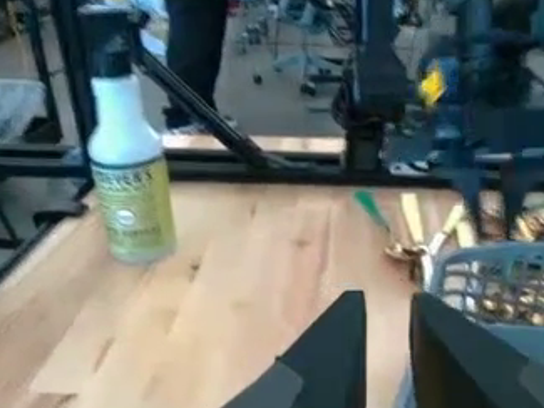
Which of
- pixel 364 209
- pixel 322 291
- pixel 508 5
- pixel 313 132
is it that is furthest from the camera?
pixel 313 132

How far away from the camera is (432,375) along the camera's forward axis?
84 mm

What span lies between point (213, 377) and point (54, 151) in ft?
1.689

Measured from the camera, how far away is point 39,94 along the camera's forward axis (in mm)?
2449

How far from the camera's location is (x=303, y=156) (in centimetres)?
77.6

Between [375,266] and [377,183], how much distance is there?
0.196m

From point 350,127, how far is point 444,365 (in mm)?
643

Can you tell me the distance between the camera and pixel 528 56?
38.3 cm

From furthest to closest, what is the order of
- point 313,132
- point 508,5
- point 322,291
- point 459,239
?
point 313,132 → point 459,239 → point 322,291 → point 508,5

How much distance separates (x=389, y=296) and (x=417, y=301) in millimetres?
421

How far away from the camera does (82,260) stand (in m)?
0.588

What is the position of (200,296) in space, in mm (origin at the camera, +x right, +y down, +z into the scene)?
(-66, 87, 520)

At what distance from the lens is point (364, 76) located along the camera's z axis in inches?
25.52

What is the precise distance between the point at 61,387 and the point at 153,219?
0.184m

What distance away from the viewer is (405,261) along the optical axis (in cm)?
55.7

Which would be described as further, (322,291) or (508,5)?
(322,291)

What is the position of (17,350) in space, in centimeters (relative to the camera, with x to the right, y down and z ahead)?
(-20.6, 12.0, 46.8)

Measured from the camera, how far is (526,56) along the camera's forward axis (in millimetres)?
383

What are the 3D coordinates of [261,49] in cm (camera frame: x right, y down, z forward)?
(-6.5, -122.9, 440.3)

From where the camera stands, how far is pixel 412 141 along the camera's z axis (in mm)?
429

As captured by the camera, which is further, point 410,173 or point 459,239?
point 410,173

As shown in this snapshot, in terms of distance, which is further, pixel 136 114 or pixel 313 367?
pixel 136 114

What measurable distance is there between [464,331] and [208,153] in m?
0.736
